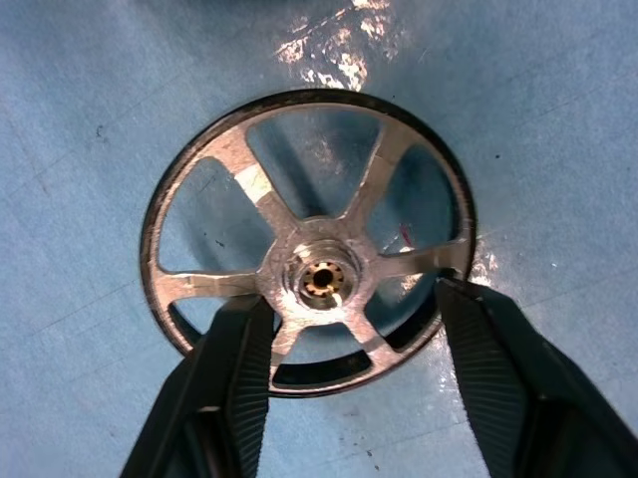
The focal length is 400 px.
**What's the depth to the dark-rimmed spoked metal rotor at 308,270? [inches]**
4.2 in

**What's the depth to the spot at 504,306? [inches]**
3.3 in

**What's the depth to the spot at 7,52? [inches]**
4.5 in

